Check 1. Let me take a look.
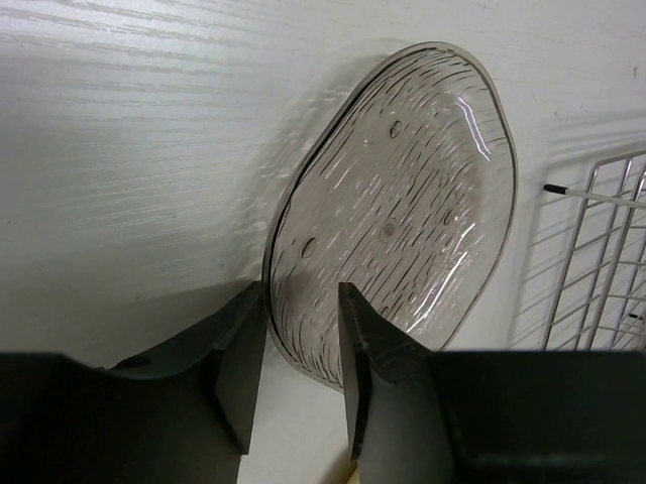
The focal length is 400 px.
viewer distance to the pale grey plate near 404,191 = 18.5 cm
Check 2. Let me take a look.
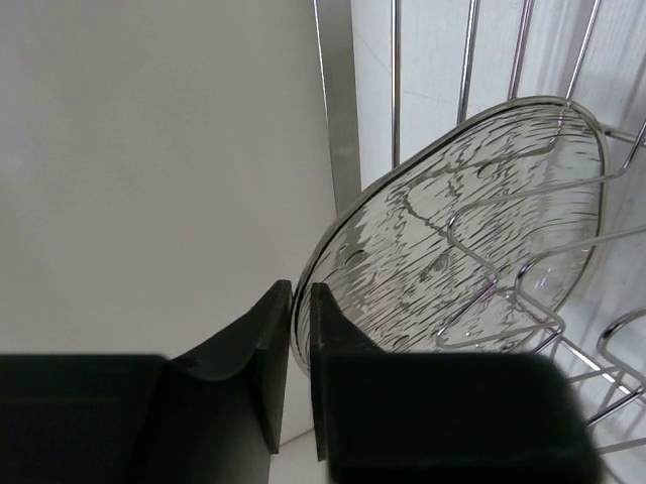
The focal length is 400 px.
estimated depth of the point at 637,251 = 17.4 cm
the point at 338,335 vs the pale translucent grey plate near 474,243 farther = the pale translucent grey plate near 474,243
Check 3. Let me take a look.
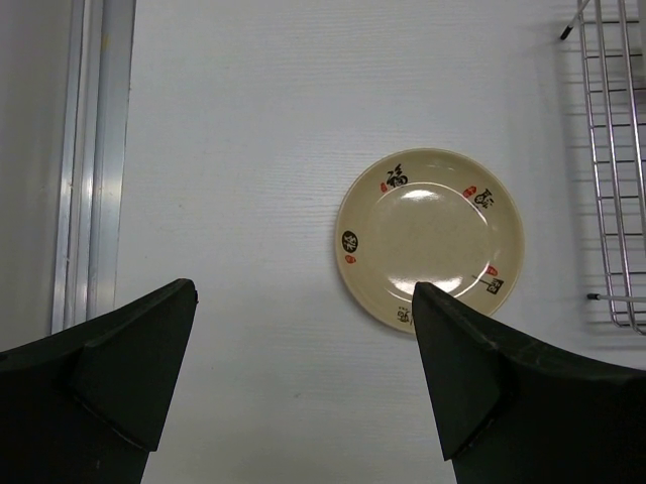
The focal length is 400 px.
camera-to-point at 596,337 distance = 32.2 cm
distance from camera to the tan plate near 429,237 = 33.1 cm
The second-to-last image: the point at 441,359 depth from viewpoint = 3.4 cm
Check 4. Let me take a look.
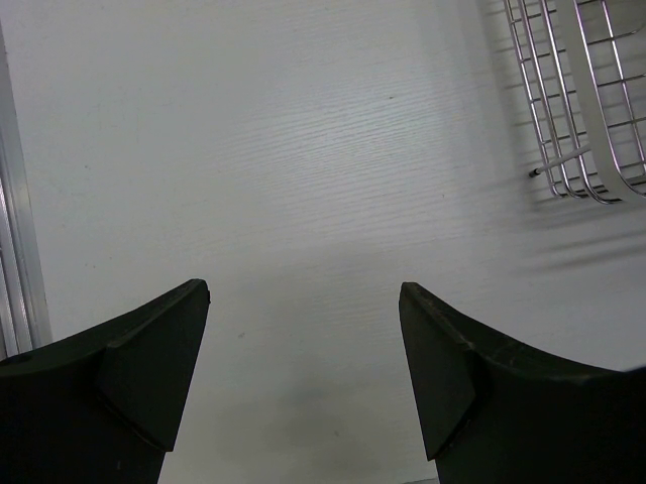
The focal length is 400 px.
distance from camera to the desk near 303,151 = 31.1 cm
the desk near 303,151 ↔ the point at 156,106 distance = 12.6 cm
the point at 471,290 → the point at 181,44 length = 30.3 cm
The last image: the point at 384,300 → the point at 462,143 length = 13.6 cm
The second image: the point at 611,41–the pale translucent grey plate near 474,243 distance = 9.4 cm
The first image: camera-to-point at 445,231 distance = 21.5 cm
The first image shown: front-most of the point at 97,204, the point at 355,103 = the point at 97,204
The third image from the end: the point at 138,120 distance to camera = 32.7 cm
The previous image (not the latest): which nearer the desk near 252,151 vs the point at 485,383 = the point at 485,383
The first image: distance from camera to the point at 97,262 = 11.4 cm
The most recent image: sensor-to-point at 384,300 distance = 30.5 cm
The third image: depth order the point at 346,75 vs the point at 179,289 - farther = the point at 346,75
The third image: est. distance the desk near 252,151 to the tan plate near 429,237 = 16.9 cm
